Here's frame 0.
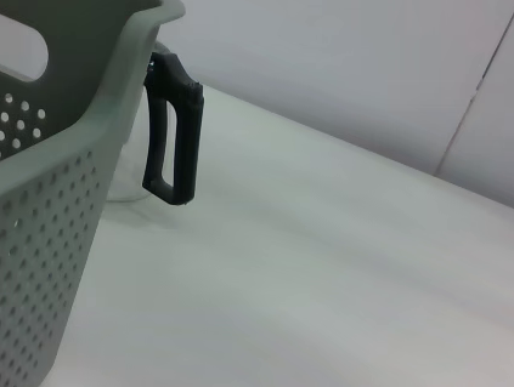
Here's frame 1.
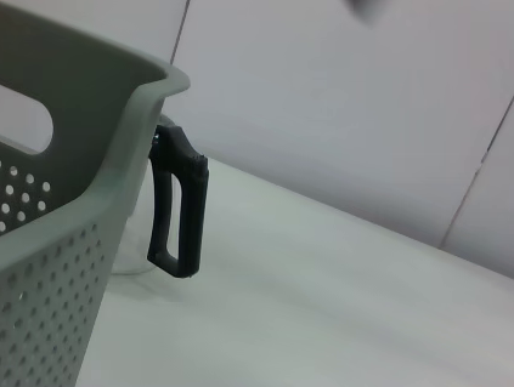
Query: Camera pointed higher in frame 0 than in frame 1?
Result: no
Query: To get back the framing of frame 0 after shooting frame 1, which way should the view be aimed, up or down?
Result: down
